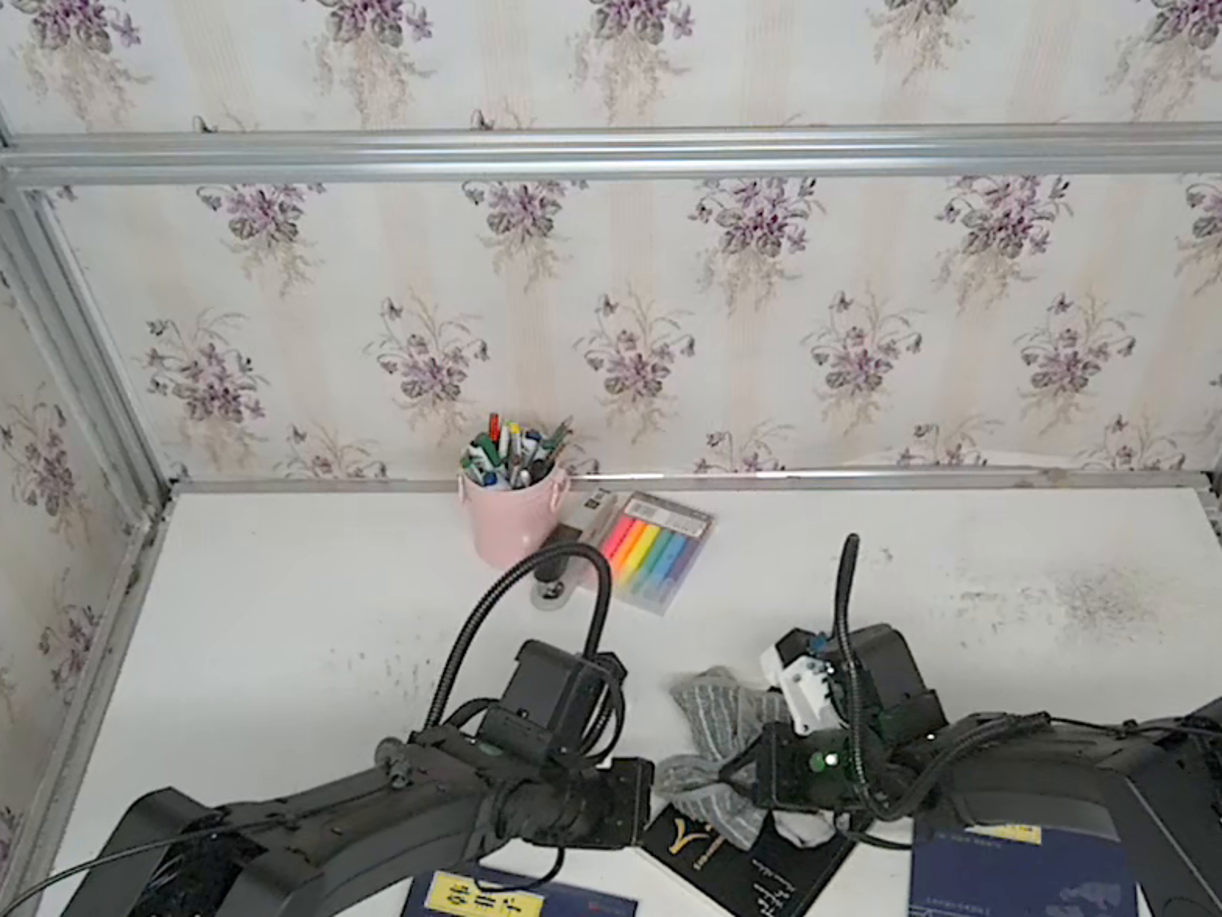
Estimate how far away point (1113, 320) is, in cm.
115.0
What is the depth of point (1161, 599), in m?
1.148
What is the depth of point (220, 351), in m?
1.152
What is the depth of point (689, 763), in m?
0.996
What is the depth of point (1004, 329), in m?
1.157
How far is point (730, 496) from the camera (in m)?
1.247
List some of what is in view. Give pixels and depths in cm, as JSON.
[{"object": "pens in cup", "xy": [508, 456], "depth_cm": 112.7}]
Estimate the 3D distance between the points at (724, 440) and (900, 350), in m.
0.210
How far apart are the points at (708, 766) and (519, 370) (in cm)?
46.7
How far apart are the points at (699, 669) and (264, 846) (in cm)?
60.4
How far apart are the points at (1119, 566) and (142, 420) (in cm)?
103.0
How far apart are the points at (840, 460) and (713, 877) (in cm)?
54.6
